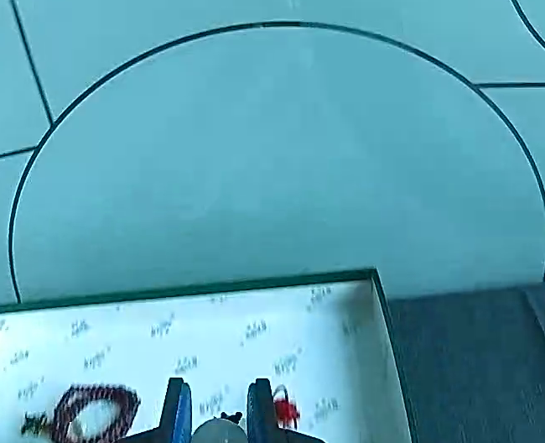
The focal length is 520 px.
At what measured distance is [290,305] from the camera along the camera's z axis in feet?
1.286

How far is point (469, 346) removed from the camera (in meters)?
0.348

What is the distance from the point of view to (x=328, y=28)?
327mm

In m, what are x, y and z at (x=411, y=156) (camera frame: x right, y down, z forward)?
(0.104, -0.050, 0.377)

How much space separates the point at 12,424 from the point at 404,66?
38.3 cm

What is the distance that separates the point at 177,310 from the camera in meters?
0.396

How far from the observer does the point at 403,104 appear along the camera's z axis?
0.356 metres

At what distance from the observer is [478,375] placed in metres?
0.326

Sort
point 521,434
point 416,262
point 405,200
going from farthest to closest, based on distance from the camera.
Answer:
point 416,262
point 405,200
point 521,434

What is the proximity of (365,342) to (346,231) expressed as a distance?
93 millimetres

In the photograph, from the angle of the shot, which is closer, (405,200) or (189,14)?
(189,14)

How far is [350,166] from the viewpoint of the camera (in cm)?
38.3

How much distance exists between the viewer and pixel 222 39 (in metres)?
0.331

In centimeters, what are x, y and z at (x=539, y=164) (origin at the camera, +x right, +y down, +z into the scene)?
(21.7, -5.0, 37.9)

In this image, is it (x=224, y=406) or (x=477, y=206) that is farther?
(x=477, y=206)

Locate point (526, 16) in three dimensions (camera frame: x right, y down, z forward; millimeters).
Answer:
(182, -148, 315)

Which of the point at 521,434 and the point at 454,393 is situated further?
the point at 454,393

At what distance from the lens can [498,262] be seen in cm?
43.0

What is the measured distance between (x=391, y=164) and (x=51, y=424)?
0.305 metres

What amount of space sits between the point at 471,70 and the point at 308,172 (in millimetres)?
144

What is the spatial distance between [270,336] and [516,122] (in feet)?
0.818

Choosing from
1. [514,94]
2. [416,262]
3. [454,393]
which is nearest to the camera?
[454,393]

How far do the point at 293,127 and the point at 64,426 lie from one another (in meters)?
0.261
